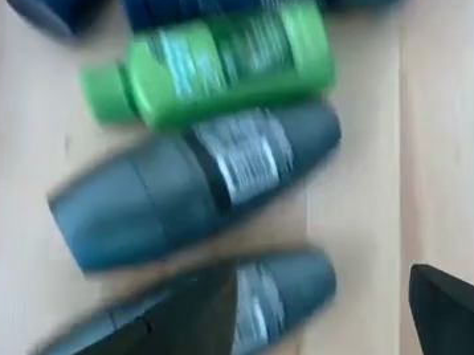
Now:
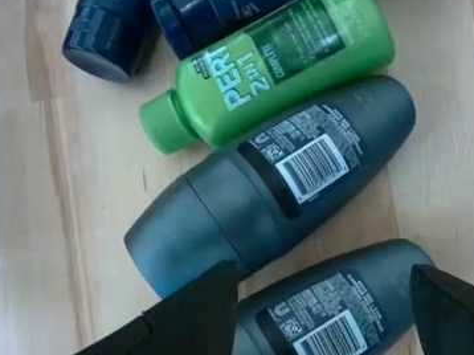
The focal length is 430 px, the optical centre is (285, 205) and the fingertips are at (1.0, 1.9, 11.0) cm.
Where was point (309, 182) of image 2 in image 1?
[242, 179]
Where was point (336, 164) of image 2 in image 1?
[268, 167]
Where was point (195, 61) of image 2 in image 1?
[151, 41]
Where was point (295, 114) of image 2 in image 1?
[240, 115]
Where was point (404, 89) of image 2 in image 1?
[335, 113]
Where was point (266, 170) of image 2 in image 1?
[207, 161]
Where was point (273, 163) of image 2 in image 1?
[215, 157]
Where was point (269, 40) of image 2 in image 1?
[228, 42]
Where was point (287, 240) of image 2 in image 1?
[212, 228]
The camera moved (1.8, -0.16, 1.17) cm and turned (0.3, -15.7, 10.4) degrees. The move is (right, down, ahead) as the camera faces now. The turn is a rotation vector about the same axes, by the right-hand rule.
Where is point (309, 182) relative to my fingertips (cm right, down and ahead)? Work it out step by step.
Same point in image 1: (242, 179)
Lens distortion: small
Without the rotation = (242, 179) rotated by (-0.3, 15.7, -10.4) degrees = (356, 179)
Disparity in x = 356 − 309 = 47 px
Pixels from centre = 356 − 285 = 71 px
Depth = (focal length × move right − pixels from centre × move ahead) / disparity = (430 × 1.8 − 71 × 1.17) / 47 = (774 − 83.07) / 47 = 690.93 / 47 = 14.7 cm
Right of the camera = (x − centre x) × depth / focal length = (309 − 285) × 14.7 / 430 = 0.8 cm
Down from the camera = (y − centre y) × depth / focal length = (182 − 205) × 14.7 / 430 = -0.8 cm
Offset = (right, down, depth) − fingertips = (0.8, -0.8, 14.7) − (1.0, 1.9, 11.0) = (-0.2, -2.7, 3.7) cm
Between the fingers? no
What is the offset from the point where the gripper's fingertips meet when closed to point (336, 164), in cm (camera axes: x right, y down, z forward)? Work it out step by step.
Same point in image 1: (268, 167)
Lens distortion: small
Without the rotation = (268, 167) rotated by (-0.3, 15.7, -10.4) degrees = (380, 161)
Disparity in x = 380 − 336 = 44 px
Pixels from centre = 380 − 285 = 95 px
Depth = (focal length × move right − pixels from centre × move ahead) / disparity = (430 × 1.8 − 95 × 1.17) / 44 = (774 − 111.15) / 44 = 662.85 / 44 = 15.1 cm
Right of the camera = (x − centre x) × depth / focal length = (336 − 285) × 15.1 / 430 = 1.8 cm
Down from the camera = (y − centre y) × depth / focal length = (164 − 205) × 15.1 / 430 = -1.4 cm
Offset = (right, down, depth) − fingertips = (1.8, -1.4, 15.1) − (1.0, 1.9, 11.0) = (0.8, -3.3, 4.1) cm
Between the fingers? no
